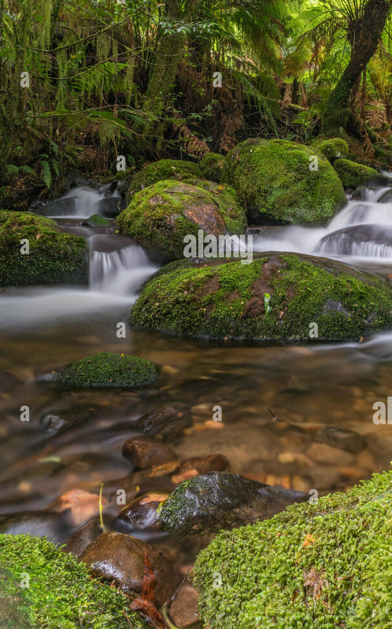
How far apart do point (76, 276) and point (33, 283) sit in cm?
55

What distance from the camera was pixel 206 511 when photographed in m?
2.08

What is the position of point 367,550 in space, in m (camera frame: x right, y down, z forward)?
(0.42, 0.57, 1.13)

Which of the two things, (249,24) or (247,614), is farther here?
(249,24)

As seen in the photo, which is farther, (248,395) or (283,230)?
(283,230)

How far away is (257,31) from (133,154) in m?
3.89

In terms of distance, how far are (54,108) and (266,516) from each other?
8.36 m

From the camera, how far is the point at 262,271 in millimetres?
4544

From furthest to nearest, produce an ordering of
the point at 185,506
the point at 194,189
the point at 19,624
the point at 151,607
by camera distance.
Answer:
the point at 194,189 > the point at 185,506 > the point at 151,607 > the point at 19,624

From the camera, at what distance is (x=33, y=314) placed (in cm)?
526

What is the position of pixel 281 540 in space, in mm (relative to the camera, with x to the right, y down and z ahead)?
(256, 668, 1398)

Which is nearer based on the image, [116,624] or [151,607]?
[116,624]

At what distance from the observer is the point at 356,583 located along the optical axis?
109 cm

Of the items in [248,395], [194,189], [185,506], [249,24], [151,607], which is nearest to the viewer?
[151,607]

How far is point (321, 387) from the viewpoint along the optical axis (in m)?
3.50

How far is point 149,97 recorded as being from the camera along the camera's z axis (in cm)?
883

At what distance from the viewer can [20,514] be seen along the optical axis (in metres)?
2.29

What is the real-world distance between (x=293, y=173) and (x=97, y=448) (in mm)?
6242

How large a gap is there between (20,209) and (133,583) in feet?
25.1

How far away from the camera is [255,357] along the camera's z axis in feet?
13.3

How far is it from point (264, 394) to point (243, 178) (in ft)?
17.6

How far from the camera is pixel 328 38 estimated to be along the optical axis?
1061 centimetres

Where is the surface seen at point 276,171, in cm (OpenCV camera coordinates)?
(139, -248, 763)
